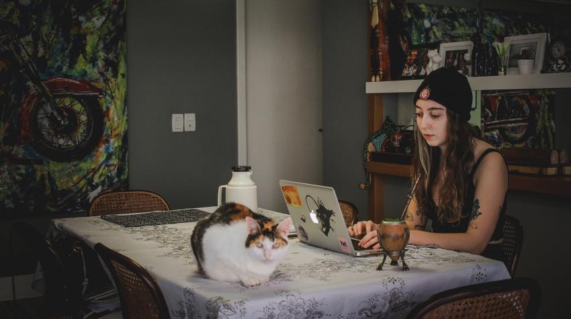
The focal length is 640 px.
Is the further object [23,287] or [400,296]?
[23,287]

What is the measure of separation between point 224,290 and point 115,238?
957 mm

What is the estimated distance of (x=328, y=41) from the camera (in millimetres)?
4906

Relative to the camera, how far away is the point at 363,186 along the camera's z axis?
4551 mm

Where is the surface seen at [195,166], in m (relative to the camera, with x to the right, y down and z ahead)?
(-0.66, 0.05, 4.74)

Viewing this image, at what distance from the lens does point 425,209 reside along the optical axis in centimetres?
247

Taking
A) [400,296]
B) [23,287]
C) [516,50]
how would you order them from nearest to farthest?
[400,296]
[516,50]
[23,287]

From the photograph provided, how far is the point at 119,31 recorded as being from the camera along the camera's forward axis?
4336 mm

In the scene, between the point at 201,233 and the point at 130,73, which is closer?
the point at 201,233

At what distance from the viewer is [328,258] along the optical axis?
2037 millimetres

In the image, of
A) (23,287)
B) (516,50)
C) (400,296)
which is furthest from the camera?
(23,287)

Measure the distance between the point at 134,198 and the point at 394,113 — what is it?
1982 mm

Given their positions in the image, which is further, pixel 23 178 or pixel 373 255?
pixel 23 178

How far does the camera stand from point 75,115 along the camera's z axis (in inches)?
165

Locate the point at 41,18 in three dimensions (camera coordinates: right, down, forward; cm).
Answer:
(-154, -89, 405)

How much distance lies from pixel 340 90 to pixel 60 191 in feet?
6.93

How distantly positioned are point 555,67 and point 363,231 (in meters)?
1.68

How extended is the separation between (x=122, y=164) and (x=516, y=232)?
9.29 feet

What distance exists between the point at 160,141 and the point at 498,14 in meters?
2.53

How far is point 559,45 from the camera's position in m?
3.36

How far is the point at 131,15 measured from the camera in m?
4.41

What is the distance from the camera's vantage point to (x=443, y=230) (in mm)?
2371

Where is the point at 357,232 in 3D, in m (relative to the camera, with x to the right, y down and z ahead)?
(0.26, 0.26, 2.31)
